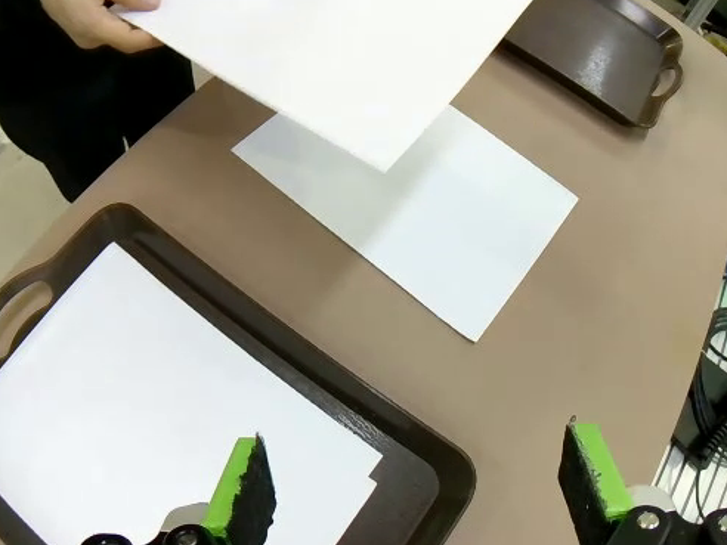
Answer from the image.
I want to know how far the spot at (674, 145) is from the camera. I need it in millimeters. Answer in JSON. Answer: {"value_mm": 611}
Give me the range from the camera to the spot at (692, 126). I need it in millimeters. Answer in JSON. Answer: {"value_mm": 635}
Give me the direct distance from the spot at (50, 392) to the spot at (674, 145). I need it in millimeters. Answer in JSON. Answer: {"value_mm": 758}
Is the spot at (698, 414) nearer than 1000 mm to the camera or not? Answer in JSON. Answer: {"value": true}
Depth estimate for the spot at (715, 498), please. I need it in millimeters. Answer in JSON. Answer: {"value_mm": 589}
